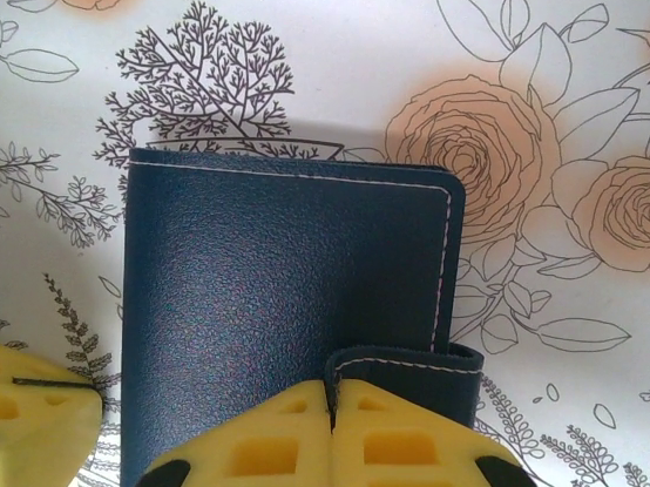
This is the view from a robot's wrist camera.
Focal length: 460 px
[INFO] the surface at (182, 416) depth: 110 millimeters
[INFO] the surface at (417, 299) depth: 97 millimeters
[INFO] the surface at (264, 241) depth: 101 millimeters
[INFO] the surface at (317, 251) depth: 99 millimeters
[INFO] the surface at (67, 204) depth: 121 millimeters
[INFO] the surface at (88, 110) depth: 117 millimeters
